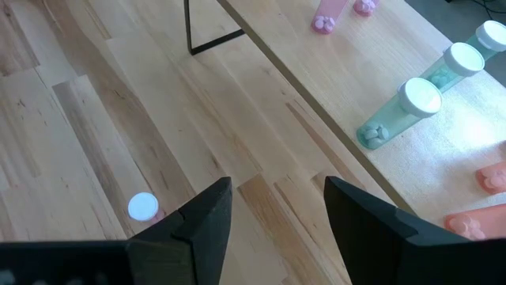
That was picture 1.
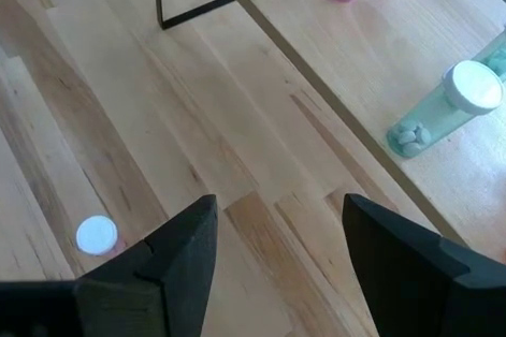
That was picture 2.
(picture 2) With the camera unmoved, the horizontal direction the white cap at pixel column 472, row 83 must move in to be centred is left.
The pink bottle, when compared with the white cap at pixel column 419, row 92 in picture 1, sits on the left.
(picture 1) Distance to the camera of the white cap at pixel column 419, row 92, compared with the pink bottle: closer.
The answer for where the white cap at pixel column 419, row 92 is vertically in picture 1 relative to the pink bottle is down.
